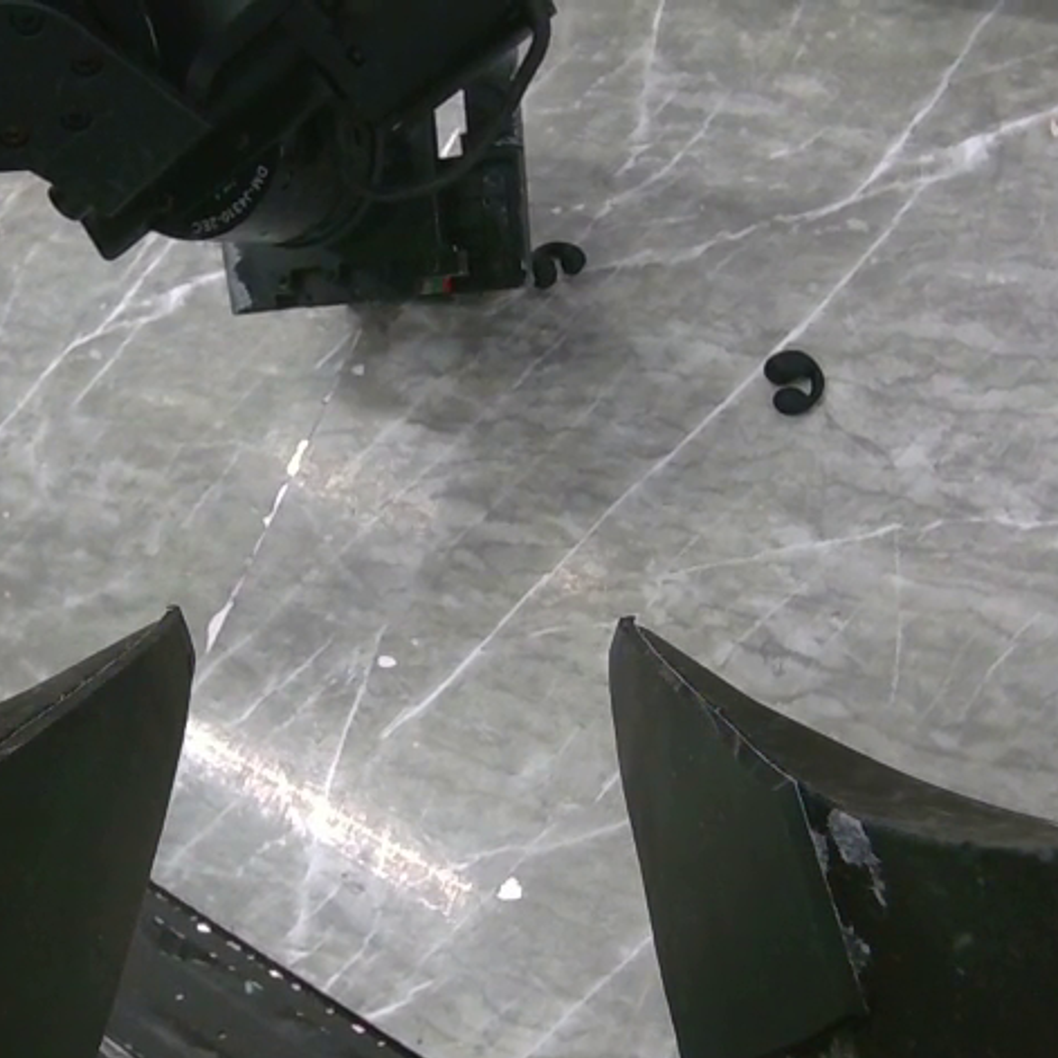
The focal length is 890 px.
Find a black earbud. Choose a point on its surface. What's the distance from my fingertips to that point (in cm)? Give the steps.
Where the fingertips would meet: pixel (395, 644), depth ≈ 14.9 cm
Black earbud: pixel (787, 369), depth ≈ 36.4 cm
Ahead = object depth − fingertip depth = 36.4 − 14.9 = 21.5 cm
Right of the fingertips ≈ 15.4 cm
Down from the fingertips ≈ -8.7 cm
Straight-line distance = √(ahead² + right² + down²) = √(21.5² + 15.4² + (-8.7)²) = 27.8 cm
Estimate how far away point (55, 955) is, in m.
0.098
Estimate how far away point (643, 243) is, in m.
0.403
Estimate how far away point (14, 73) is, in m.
0.175
